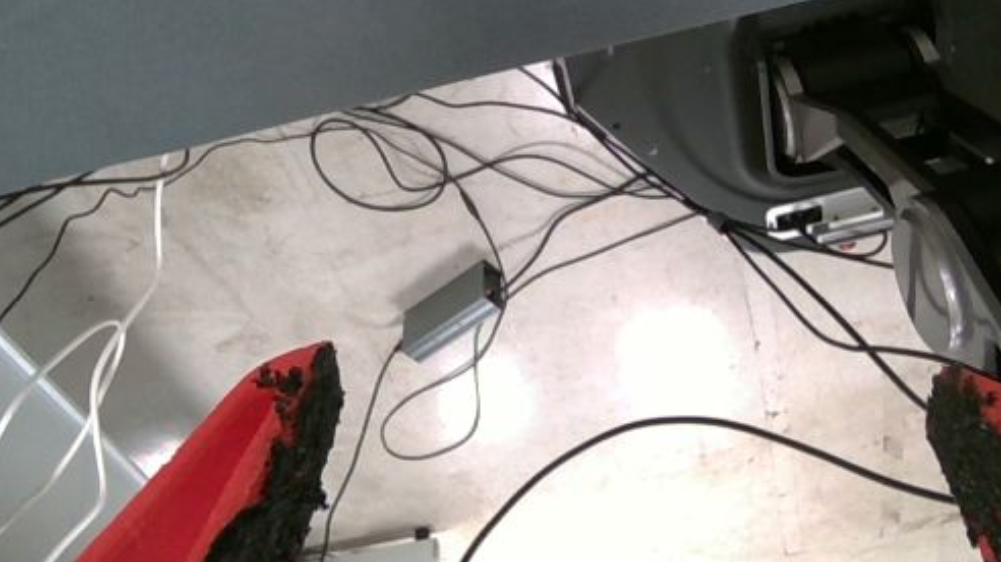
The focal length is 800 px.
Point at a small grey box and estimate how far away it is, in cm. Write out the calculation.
Location: (470, 298)
Edges: (401, 345), (501, 278)
Apparent size = √((501 - 401)² + (345 - 278)²) = 120 px
Physical size ≈ 24.4 cm
Depth = focal length · physical size / apparent size = 800 · 24.4 / 120 = 162.7 cm
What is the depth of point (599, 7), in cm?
22.6
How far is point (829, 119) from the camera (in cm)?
83.5
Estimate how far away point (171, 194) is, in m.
1.406
